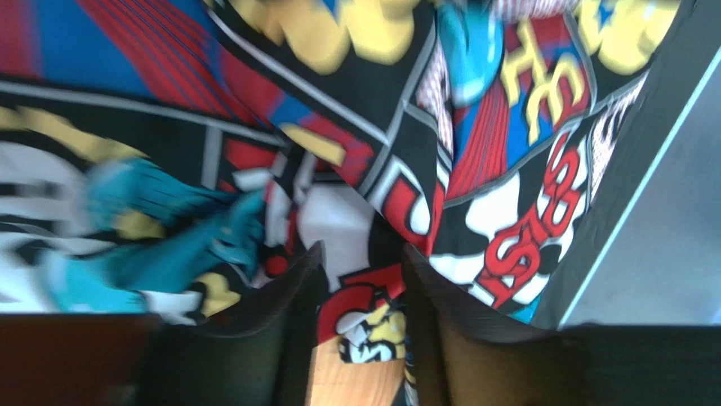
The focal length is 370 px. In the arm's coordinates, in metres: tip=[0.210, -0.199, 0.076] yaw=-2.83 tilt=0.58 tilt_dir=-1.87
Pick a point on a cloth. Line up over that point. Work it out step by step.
Cloth: at (507, 169)
Where the gripper would land: (346, 228)
Error right in the picture ≈ 0.087 m
Error up in the picture ≈ 0.019 m
Picture right, in the arm's axes = (cos(yaw), sin(yaw)) = (cos(-2.83), sin(-2.83)) = (-0.952, -0.307)
Picture up, in the arm's axes = (-sin(yaw), cos(yaw)) = (0.307, -0.952)
Move = error right × picture right + error up × picture up = 0.087 × (-0.952, -0.307) + 0.019 × (0.307, -0.952) = (-0.077, -0.045) m
New position = tip + move = (0.210, -0.199) + (-0.077, -0.045) = (0.133, -0.244) m
Length of the move = √((-0.077)² + (-0.045)²) = 0.089 m
Lined up to begin with (within 0.02 m)? 0.089 ≥ 0.02, so no
